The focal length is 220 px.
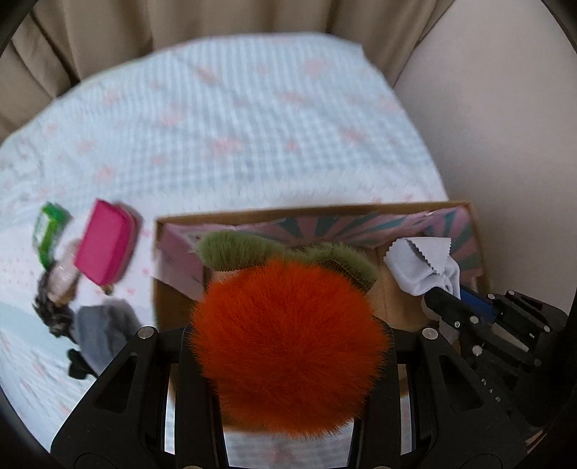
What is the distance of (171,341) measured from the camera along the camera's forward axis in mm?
71

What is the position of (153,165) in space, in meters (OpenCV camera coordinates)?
(-0.167, -0.072, 0.233)

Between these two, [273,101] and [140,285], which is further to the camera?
[273,101]

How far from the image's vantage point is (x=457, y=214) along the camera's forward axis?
183 millimetres

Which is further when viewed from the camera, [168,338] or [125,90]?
[125,90]

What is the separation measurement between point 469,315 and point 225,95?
1.163 ft

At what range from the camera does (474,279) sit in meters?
0.17

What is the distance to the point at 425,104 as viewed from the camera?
16.48 inches

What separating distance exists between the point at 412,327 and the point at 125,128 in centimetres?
46.4

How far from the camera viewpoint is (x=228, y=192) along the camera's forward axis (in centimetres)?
23.4

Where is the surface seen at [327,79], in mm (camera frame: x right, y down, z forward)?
(65, -237, 306)

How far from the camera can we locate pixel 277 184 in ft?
0.81

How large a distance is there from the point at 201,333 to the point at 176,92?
33.1 cm

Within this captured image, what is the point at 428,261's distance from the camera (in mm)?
116

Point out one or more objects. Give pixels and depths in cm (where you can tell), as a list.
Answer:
- green packet (50, 227)
- pink pouch (104, 253): 18.0 cm
- open cardboard box (169, 303): 13.5 cm
- pale blue checked sheet (234, 119): 26.2 cm

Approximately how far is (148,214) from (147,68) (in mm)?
265

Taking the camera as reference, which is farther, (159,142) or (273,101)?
(273,101)

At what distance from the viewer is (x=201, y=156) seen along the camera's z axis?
0.24 m
